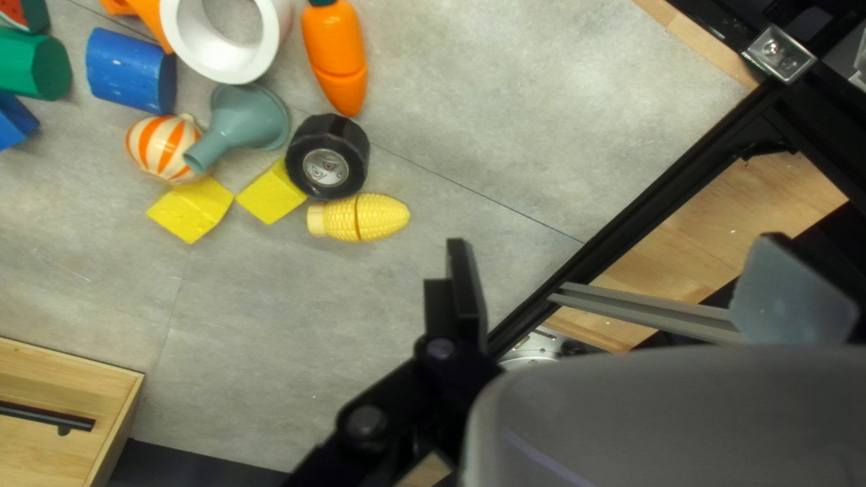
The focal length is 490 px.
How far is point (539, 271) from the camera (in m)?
0.45
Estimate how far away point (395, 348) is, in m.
0.54
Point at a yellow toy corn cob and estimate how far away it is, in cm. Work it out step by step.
Position in the image: (362, 217)
Edges: (307, 220), (409, 215)
Size in pixels = sqrt((409 - 307)^2 + (220 - 215)^2) = 102 px
Real size ≈ 8.0 cm
Distance from the camera = focal length * real size / size in pixels = 490 * 8.0 / 102 = 38.4 cm
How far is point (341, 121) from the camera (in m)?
0.33
